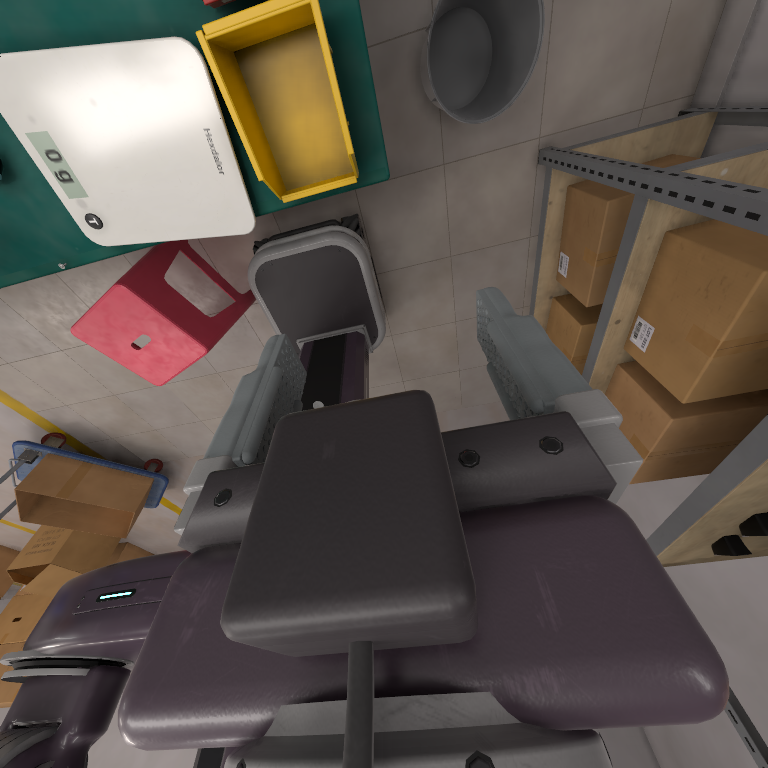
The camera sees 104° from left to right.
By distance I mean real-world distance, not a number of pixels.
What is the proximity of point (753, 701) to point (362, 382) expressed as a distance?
184.3 cm

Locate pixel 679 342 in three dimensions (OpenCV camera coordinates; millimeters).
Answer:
(652, -92, 663)

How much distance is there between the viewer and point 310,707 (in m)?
0.04

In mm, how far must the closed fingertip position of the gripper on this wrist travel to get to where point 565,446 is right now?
107

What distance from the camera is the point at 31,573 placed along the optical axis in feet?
7.85

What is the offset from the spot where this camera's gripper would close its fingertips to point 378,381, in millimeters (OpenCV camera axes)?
(-29, 12, 1445)

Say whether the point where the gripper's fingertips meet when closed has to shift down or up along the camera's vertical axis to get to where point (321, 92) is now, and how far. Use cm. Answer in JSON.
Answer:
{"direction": "up", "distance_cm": 28.0}

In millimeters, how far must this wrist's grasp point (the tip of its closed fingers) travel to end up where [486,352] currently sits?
52

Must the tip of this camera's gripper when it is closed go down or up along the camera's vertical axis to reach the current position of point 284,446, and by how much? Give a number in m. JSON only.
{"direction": "down", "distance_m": 0.036}

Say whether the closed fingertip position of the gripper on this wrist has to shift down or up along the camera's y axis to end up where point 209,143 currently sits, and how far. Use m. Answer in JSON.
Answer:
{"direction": "up", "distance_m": 0.236}

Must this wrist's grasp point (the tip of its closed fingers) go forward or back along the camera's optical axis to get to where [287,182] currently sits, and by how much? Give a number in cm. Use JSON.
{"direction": "forward", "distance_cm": 21.0}

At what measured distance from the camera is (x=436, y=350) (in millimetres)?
1479

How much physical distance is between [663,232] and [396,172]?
75.1cm

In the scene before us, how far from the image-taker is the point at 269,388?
122 mm

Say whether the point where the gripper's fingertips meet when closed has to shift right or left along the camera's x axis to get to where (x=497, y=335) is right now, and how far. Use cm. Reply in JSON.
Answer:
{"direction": "right", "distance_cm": 4.3}

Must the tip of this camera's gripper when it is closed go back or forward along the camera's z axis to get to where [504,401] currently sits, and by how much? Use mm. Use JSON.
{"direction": "back", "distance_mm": 37}

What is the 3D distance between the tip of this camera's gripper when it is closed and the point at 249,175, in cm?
34.6

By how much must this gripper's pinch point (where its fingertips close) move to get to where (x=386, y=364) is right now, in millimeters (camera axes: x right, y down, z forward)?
(13, -74, 1369)

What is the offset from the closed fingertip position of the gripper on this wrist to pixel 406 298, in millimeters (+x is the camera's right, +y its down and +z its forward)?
(97, -341, 1130)

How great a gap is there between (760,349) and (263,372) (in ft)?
3.00
